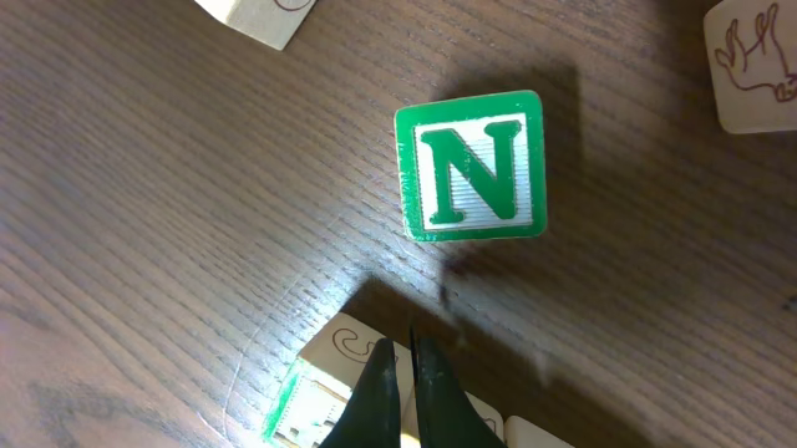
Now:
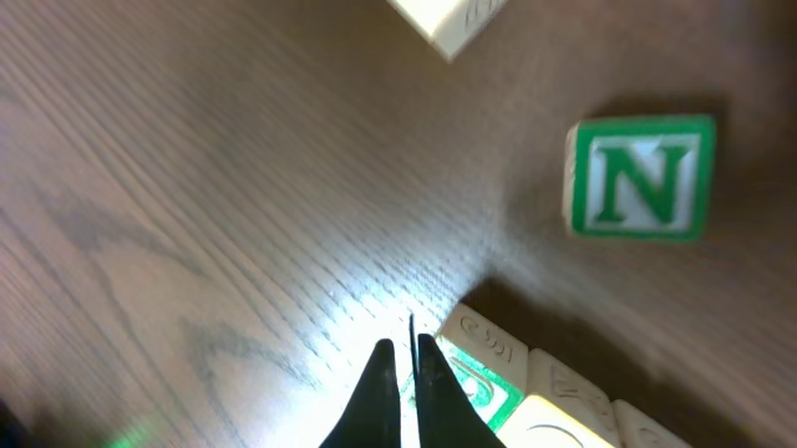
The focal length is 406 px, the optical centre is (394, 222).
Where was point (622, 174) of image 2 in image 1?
[450, 166]
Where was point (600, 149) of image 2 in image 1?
[424, 140]
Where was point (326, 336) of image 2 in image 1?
[196, 383]
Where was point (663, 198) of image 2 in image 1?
[499, 189]
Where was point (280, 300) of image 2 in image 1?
[140, 347]
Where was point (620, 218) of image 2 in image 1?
[458, 216]
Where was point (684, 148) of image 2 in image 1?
[511, 131]
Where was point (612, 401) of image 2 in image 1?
[505, 419]
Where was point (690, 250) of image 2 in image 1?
[562, 241]
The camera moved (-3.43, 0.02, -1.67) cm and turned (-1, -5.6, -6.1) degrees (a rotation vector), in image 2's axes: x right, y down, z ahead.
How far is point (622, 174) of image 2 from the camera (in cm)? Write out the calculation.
Same point in image 1: (450, 166)
Lens distortion: small
With the camera's turn undone = (450, 166) rotated by (1, 5.6, 6.1) degrees = (497, 166)
Disparity in x = 497 - 622 = -125 px
Pixels from centre = 497 - 394 = 103 px
Depth = (focal length * move right - pixels from centre * move ahead) / disparity = (406 * (-3.43) - 103 * (-1.67)) / (-125) = (-1392.58 - (-172.01)) / (-125) = -1220.57 / (-125) = 9.8 cm
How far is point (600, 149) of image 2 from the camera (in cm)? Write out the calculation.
Same point in image 1: (424, 140)
Lens distortion: small
With the camera's turn undone = (424, 140) rotated by (1, 5.6, 6.1) degrees = (474, 137)
Disparity in x = 474 - 600 = -126 px
Pixels from centre = 474 - 394 = 80 px
Depth = (focal length * move right - pixels from centre * move ahead) / disparity = (406 * (-3.43) - 80 * (-1.67)) / (-126) = (-1392.58 - (-133.6)) / (-126) = -1258.98 / (-126) = 10.0 cm
